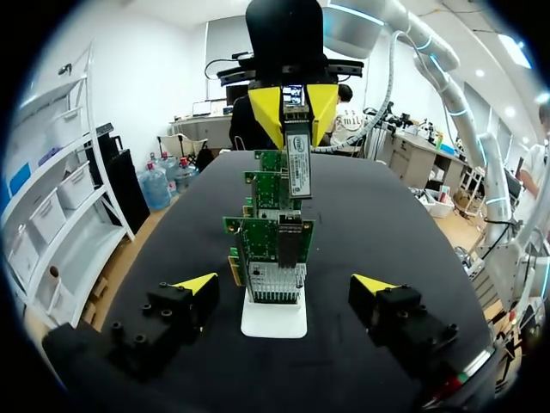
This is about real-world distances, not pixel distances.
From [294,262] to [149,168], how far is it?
1.869 metres

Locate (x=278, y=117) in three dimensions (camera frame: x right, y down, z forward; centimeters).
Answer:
(-0.4, -7.4, 13.1)

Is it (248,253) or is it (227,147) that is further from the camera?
(227,147)

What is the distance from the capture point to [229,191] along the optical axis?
443 mm

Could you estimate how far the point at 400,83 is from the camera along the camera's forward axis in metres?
2.028

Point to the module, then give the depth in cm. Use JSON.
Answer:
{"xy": [298, 163], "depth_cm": 12.4}

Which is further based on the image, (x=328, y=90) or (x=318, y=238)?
(x=318, y=238)

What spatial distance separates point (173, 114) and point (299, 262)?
2989 millimetres

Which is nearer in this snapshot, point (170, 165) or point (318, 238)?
point (318, 238)

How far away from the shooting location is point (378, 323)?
2.74 inches

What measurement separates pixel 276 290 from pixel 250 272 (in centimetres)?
3.7

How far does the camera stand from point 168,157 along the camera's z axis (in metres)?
1.671

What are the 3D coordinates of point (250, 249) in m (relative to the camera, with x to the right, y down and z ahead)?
(-0.026, 0.032, 0.141)

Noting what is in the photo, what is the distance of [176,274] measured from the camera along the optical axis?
23.7 centimetres

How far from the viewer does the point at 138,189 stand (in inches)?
50.40

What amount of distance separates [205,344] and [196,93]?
3.529 m

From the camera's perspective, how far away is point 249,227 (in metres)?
0.130

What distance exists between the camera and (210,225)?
335 millimetres
